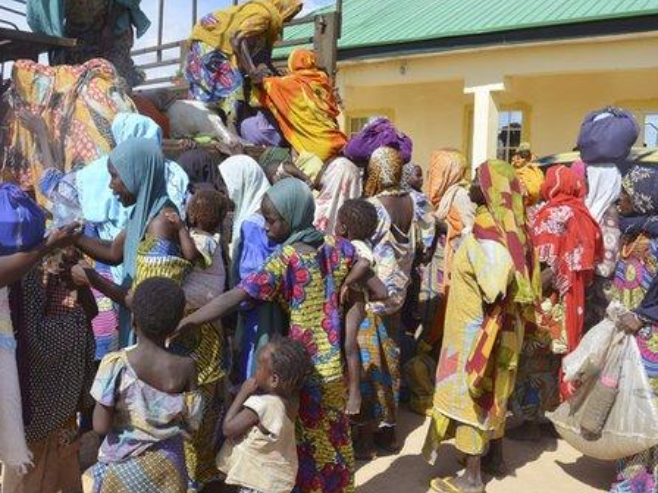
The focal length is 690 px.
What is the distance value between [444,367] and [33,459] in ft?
6.25

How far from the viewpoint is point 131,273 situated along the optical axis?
2.77 metres

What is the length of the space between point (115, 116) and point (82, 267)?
6.21ft

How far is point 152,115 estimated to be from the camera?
16.8 ft

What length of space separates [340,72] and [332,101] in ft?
26.4

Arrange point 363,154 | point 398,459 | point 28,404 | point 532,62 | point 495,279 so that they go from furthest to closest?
1. point 532,62
2. point 363,154
3. point 398,459
4. point 495,279
5. point 28,404

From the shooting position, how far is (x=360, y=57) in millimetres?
12359

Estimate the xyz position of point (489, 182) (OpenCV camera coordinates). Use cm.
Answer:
(80, -32, 341)

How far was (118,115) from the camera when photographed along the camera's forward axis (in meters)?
4.08

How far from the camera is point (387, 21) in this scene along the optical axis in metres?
13.3

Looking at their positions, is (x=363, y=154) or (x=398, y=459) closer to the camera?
(x=398, y=459)

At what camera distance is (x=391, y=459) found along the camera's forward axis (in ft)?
13.3

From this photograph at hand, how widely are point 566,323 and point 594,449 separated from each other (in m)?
0.79

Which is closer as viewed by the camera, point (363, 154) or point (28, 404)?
point (28, 404)

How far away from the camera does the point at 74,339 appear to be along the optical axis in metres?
2.69

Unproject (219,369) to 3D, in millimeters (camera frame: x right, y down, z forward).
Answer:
(-450, 506, 2890)

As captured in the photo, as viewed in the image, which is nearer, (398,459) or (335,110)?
(398,459)

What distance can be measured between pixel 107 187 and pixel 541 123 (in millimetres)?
10087

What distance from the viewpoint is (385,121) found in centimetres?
494

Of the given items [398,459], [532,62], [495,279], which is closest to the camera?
[495,279]

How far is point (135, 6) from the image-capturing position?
5.70 meters

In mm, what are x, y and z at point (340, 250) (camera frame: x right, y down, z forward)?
(48, 16, 2974)

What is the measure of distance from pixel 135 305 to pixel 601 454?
247 cm
